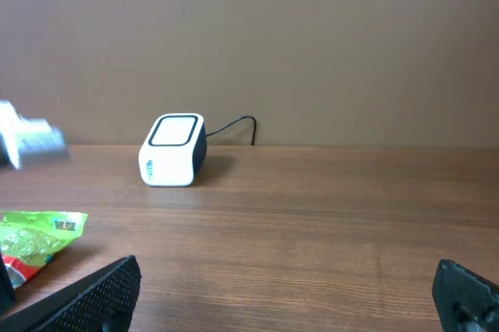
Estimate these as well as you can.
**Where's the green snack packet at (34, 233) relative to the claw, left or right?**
left

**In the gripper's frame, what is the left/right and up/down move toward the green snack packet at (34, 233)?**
left by 289 mm and down by 148 mm

